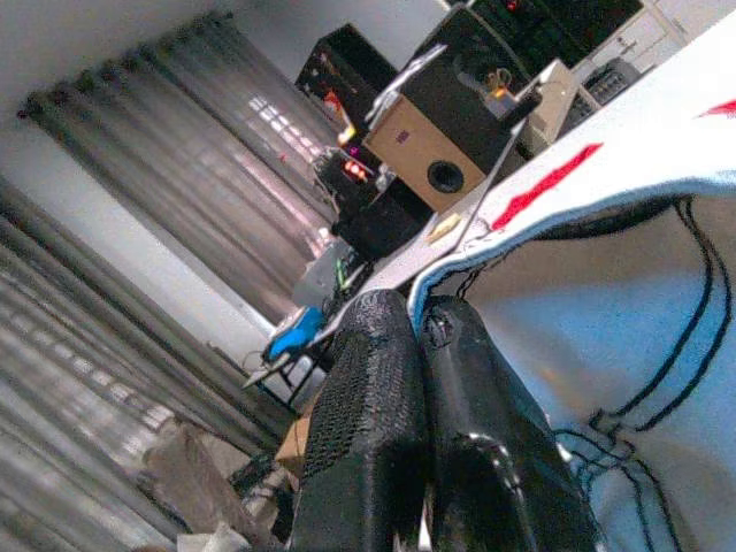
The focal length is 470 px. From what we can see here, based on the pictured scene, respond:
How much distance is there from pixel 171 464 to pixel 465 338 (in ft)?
4.247

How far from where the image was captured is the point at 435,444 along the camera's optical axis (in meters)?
0.060

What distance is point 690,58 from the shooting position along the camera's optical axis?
79.9 cm

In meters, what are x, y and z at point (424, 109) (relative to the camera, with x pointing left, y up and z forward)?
(-0.135, 0.421, 1.178)

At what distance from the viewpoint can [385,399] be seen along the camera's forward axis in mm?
62

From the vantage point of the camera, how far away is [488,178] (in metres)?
1.182

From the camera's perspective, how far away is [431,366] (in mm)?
71

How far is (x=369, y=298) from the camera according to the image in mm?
88

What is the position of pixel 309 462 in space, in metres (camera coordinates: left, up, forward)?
(0.008, -0.025, 0.061)

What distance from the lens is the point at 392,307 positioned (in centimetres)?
8.4

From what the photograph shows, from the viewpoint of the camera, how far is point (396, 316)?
0.080 metres

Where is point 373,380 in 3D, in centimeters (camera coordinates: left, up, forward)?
(0.0, -1.5, 6.5)

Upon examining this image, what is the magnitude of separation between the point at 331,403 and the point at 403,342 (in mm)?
15

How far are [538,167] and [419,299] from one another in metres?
0.979

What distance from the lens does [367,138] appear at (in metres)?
1.295
